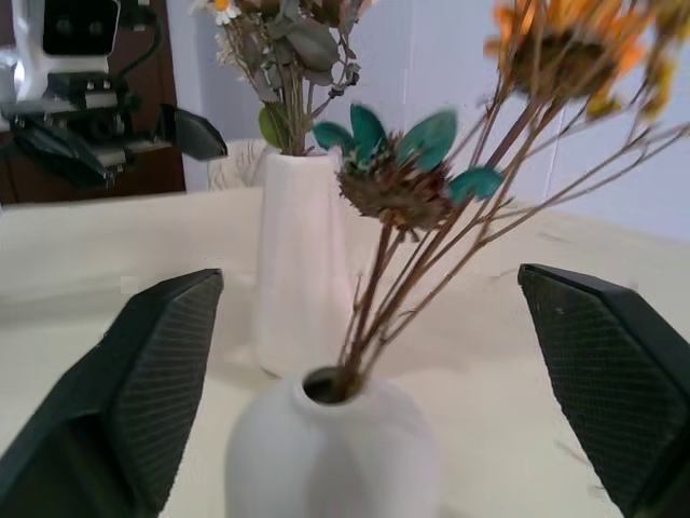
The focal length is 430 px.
Operator: Give me the depth of the spot at (319, 433). Use a full sentence.
Robot: The spot at (319, 433) appears at a camera distance of 127 millimetres.
Operator: From this vantage point, how far off is the spot at (294, 482)? Use a full sentence.
Robot: The camera is separated from the spot at (294, 482) by 123 millimetres.
Operator: Compute the depth difference, the spot at (345, 400) minus the spot at (52, 392). Use a full sentence.
Robot: The camera's distance to the spot at (345, 400) is greater than its distance to the spot at (52, 392) by 83 millimetres.
Operator: Range to the spot at (566, 341)? Use a full sentence.
Robot: The distance from the camera to the spot at (566, 341) is 83 millimetres.
Operator: Camera-wise, the spot at (157, 364) or the spot at (308, 114), which is closer? Use a full sentence.
Robot: Measured from the camera, the closer of the spot at (157, 364) and the spot at (308, 114) is the spot at (157, 364).
Operator: Compute the norm of the vector from the spot at (157, 364) to the spot at (566, 341). Use a full sentence.
Robot: The vector from the spot at (157, 364) to the spot at (566, 341) has a length of 75 millimetres.
